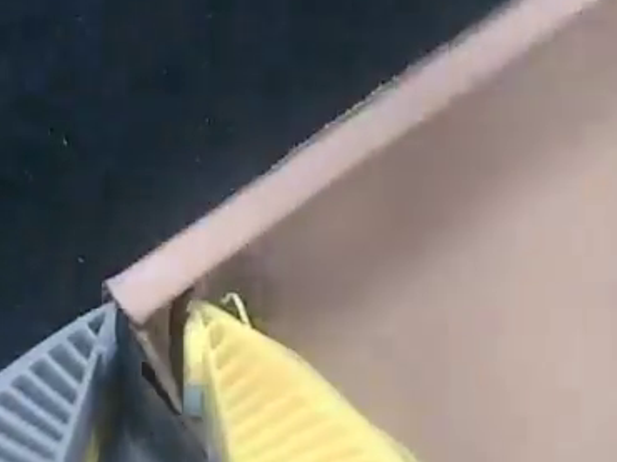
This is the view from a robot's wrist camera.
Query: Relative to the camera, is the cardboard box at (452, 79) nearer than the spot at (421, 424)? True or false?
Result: True.
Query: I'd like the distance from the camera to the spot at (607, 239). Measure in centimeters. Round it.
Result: About 20 centimeters.
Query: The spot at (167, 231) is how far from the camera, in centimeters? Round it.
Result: About 17 centimeters.
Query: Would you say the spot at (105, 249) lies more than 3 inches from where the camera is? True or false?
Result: True.
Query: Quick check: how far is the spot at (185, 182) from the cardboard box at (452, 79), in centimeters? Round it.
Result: About 7 centimeters.
